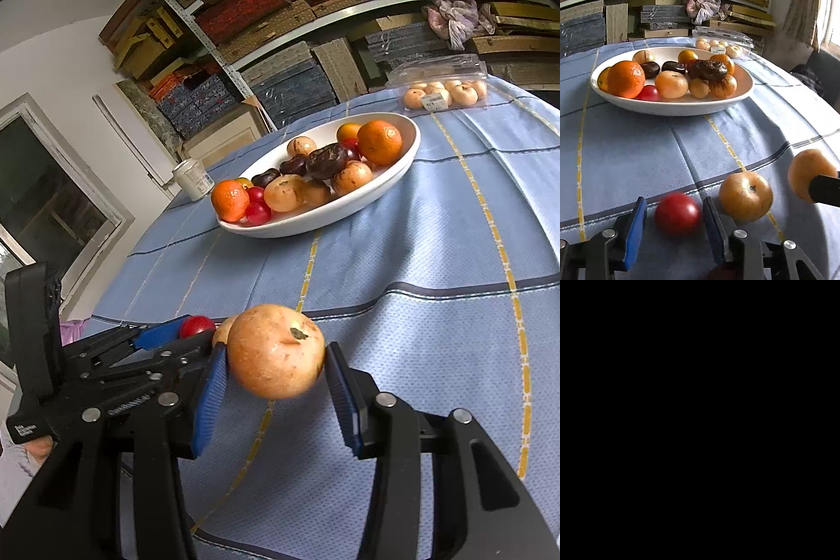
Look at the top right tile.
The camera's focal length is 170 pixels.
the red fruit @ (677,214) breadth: 31 mm
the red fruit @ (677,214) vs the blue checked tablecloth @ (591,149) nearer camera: The red fruit
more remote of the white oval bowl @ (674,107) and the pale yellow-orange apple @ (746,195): The white oval bowl
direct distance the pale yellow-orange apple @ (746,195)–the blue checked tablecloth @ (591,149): 156 mm
